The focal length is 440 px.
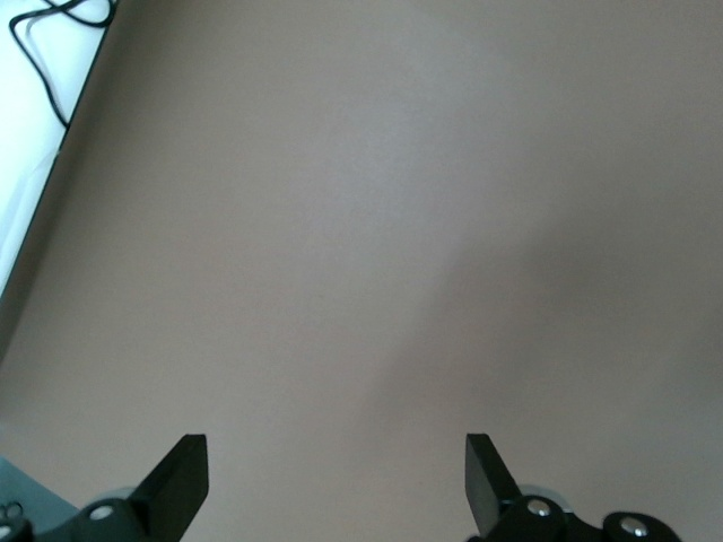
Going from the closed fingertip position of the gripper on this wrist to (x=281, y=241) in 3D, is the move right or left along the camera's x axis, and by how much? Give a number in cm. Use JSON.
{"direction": "left", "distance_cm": 8.4}

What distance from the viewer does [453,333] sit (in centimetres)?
48.8

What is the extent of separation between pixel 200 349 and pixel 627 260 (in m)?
0.492

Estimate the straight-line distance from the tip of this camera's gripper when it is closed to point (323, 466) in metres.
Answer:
0.412

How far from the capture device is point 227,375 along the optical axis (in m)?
0.534

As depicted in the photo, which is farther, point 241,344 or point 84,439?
point 84,439

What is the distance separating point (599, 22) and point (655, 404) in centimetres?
39.9

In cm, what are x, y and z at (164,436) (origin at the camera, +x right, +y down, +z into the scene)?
(-25.8, 20.7, 56.0)

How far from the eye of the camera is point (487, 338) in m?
0.484

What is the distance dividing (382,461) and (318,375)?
13.0 cm

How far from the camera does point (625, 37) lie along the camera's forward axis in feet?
1.377

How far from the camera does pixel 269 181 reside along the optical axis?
489 mm

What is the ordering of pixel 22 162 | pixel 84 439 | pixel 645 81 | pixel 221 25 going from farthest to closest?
1. pixel 84 439
2. pixel 22 162
3. pixel 221 25
4. pixel 645 81

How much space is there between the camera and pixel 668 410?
18.46 inches

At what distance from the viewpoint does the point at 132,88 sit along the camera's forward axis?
493 millimetres

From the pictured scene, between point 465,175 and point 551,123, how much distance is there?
0.322 ft

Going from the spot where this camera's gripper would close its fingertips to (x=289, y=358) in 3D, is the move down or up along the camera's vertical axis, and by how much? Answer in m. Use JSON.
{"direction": "down", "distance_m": 0.036}

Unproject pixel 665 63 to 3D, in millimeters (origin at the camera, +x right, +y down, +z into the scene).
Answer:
(290, -205, 418)

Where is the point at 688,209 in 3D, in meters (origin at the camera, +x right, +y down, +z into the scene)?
(0.325, -0.067, 0.436)

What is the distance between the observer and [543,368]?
480 millimetres

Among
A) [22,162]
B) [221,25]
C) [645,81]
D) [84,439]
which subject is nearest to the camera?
[645,81]

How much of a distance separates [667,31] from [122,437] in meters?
0.768

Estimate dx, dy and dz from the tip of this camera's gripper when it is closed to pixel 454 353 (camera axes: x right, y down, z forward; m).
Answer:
(0.111, 0.025, 0.327)

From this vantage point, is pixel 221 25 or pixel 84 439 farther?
pixel 84 439

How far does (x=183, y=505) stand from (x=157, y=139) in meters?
0.469

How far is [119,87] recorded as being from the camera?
1.622 feet
